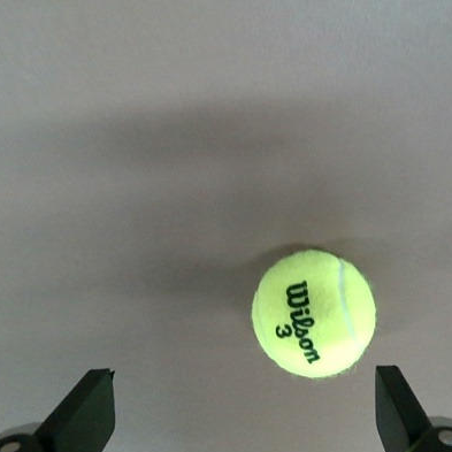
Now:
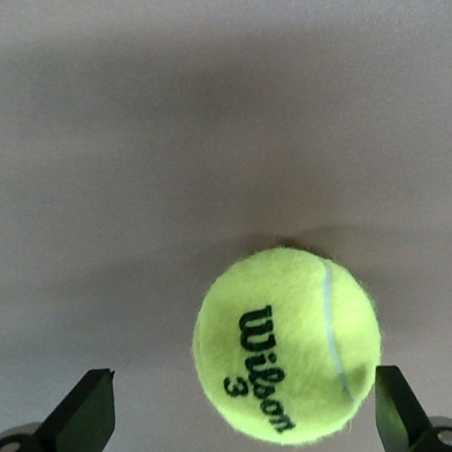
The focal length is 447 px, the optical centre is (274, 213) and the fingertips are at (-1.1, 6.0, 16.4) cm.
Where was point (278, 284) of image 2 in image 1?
[310, 269]
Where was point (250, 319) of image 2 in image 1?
[293, 288]
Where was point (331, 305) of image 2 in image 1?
[343, 282]
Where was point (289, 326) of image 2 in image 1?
[317, 293]
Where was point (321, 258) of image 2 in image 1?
[336, 256]
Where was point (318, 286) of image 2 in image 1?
[335, 271]
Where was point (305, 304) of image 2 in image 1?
[327, 280]
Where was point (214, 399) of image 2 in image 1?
[266, 344]
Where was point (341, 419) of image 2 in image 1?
[350, 359]
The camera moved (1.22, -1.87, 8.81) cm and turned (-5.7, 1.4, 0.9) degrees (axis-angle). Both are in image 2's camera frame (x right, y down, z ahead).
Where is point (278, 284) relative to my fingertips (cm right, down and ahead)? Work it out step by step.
Match in image 1: (310, 269)
Lens distortion: small
Without the rotation = (310, 269) rotated by (5.7, -1.4, -0.9) degrees = (299, 224)
Shift in y = 224 - 284 = -60 px
Pixels from centre = 224 - 213 = 11 px
Depth = (focal length * move down - pixels from centre * move ahead) / shift = (447 * (-1.87) - 11 * 8.81) / (-60) = (-835.89 - 96.91) / (-60) = -932.8 / (-60) = 15.5 cm
Right of the camera = (x - centre x) * depth / focal length = (278 - 274) * 15.5 / 447 = 0.1 cm
Down from the camera = (y - centre y) * depth / focal length = (284 - 213) * 15.5 / 447 = 2.5 cm
From the fingertips = (right, down, depth) - fingertips = (0.1, 2.5, 15.5) - (-1.1, 6.0, 16.4) = (1.2, -3.5, -0.9) cm
Between the fingers? no
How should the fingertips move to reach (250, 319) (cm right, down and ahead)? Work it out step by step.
Match in image 1: (293, 288)
Lens distortion: small
Without the rotation = (293, 288) rotated by (5.7, -1.4, -0.9) degrees = (283, 243)
Shift in y = 243 - 319 = -76 px
Pixels from centre = 243 - 213 = 30 px
Depth = (focal length * move down - pixels from centre * move ahead) / shift = (447 * (-1.87) - 30 * 8.81) / (-76) = (-835.89 - 264.3) / (-76) = -1100.19 / (-76) = 14.5 cm
Right of the camera = (x - centre x) * depth / focal length = (250 - 274) * 14.5 / 447 = -0.8 cm
Down from the camera = (y - centre y) * depth / focal length = (319 - 213) * 14.5 / 447 = 3.4 cm
From the fingertips = (right, down, depth) - fingertips = (-0.8, 3.4, 14.5) - (-1.1, 6.0, 16.4) = (0.3, -2.6, -1.9) cm
Between the fingers? no
